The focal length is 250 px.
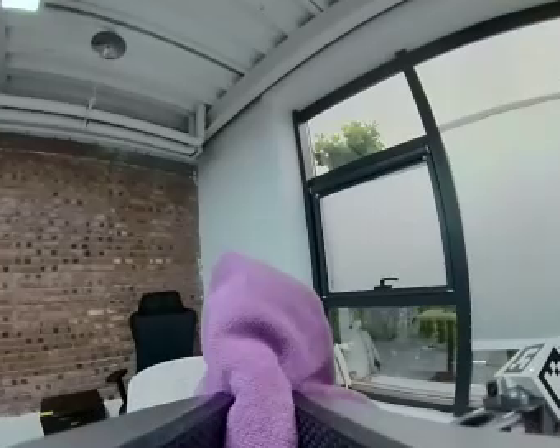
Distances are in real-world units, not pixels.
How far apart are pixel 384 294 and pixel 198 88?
2.179 metres

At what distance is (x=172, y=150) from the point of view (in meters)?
2.194

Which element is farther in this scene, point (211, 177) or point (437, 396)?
point (211, 177)

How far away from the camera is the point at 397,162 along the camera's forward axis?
4.839 feet

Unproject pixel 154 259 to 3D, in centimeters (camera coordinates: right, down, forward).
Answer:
(-110.8, 28.8, 200.7)

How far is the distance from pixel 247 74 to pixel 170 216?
1419 millimetres

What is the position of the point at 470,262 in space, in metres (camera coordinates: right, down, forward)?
(1.007, 0.166, 1.150)

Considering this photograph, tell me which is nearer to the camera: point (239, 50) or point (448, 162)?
point (448, 162)

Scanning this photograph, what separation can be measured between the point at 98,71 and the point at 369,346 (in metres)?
2.888

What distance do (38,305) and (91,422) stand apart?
3.007 ft

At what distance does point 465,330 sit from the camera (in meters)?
1.065

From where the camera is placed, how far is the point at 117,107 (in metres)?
1.945

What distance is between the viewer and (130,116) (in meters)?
2.099

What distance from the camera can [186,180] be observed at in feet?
8.110

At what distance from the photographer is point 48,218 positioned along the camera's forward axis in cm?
144.9

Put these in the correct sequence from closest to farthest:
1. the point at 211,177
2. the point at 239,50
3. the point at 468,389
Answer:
1. the point at 468,389
2. the point at 239,50
3. the point at 211,177

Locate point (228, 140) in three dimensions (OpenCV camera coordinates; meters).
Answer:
(-0.467, -0.781, 2.271)

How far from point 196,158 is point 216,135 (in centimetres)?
37.7

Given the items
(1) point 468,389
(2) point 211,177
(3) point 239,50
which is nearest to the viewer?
(1) point 468,389

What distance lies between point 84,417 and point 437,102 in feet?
9.459

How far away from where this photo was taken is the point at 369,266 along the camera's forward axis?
1553 mm

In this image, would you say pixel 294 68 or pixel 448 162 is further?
pixel 294 68

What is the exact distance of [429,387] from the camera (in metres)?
1.247
